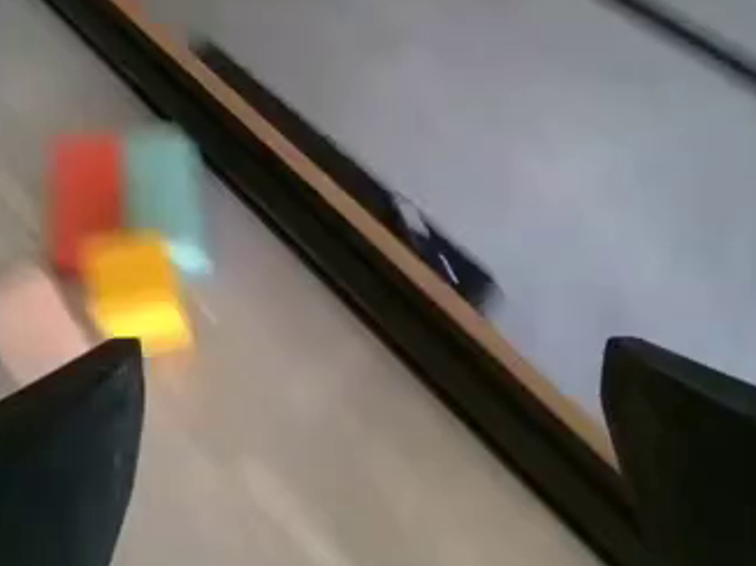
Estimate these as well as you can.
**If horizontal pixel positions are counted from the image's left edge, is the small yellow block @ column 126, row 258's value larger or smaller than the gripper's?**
smaller

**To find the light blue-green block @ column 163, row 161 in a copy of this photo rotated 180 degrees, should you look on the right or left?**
right

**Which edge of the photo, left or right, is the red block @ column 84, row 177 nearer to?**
left

